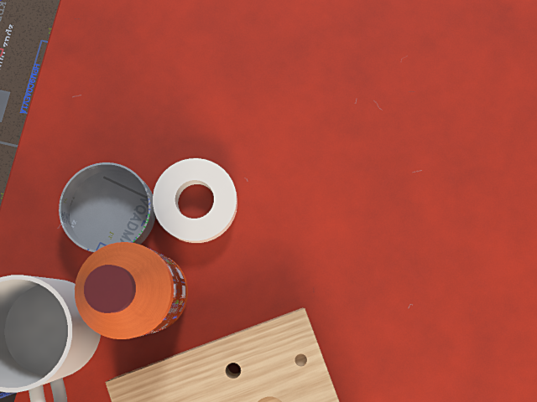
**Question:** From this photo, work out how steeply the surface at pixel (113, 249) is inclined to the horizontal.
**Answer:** about 55 degrees

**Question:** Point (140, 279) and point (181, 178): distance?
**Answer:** about 13.5 centimeters

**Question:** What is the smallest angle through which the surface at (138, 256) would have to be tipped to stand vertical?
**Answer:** about 35 degrees

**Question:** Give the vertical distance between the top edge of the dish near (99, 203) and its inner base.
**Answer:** about 2.4 centimeters

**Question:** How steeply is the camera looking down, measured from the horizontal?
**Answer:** about 81 degrees

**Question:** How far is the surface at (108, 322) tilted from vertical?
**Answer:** about 35 degrees

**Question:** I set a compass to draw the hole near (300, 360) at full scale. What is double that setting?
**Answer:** about 0.9 centimeters

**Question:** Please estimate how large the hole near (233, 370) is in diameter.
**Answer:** about 1.2 centimeters

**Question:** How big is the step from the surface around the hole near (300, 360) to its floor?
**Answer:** about 0.6 centimeters

